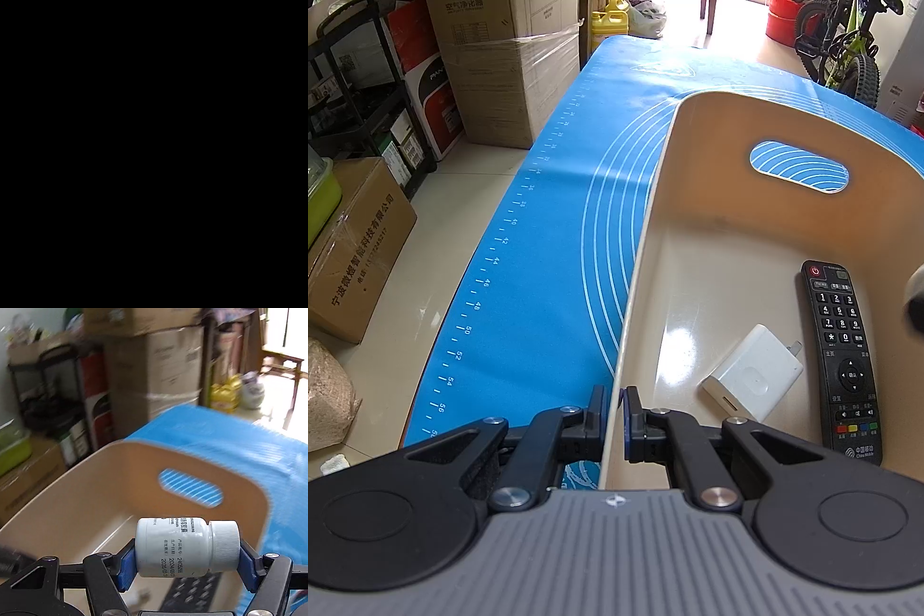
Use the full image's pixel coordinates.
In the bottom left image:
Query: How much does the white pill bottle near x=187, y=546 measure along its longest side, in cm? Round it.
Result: 5 centimeters
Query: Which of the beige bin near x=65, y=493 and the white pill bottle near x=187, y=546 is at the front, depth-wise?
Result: The white pill bottle
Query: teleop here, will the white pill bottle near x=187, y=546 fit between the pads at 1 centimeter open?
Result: Nope
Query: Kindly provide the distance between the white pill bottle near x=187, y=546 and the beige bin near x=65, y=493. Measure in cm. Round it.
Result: 19 centimeters
